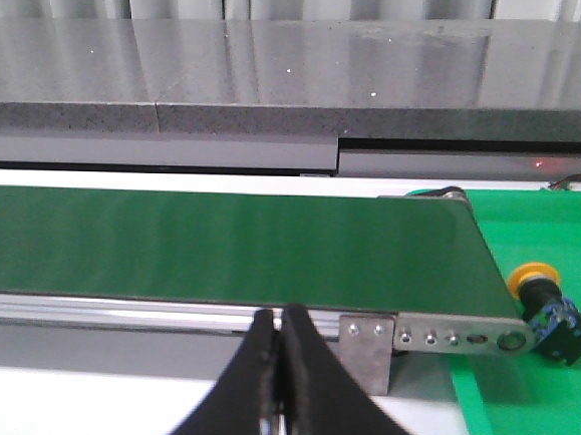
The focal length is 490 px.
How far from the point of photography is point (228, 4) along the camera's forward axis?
3.495 feet

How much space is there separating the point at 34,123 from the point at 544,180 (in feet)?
2.057

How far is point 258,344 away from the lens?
0.093 metres

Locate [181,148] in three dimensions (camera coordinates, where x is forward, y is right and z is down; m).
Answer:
(0.625, -0.139, -0.088)

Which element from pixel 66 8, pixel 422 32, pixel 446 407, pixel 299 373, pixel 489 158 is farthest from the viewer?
pixel 66 8

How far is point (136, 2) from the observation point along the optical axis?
3.533ft

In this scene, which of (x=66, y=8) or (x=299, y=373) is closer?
(x=299, y=373)

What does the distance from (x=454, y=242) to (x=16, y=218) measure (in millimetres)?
350

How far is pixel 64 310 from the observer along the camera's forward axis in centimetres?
32.7

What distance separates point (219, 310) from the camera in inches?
12.43

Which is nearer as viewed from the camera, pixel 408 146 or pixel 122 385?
pixel 122 385

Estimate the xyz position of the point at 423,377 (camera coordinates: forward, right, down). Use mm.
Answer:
(353, 93, 112)

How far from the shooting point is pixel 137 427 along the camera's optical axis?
31.7cm

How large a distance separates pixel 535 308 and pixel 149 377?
284 mm

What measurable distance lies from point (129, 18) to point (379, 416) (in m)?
1.167

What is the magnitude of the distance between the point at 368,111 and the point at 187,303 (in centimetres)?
34.5

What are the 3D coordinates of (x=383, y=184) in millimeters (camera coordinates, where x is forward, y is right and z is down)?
(602, 113, -40)

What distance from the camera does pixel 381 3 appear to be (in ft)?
3.524

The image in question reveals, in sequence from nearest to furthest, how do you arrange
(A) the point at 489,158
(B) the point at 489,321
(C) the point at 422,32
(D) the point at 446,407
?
1. (B) the point at 489,321
2. (D) the point at 446,407
3. (A) the point at 489,158
4. (C) the point at 422,32

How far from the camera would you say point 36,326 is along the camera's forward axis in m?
0.394

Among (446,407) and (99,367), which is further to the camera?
(99,367)

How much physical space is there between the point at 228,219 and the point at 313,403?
335 mm

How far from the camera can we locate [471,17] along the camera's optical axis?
1.086 meters
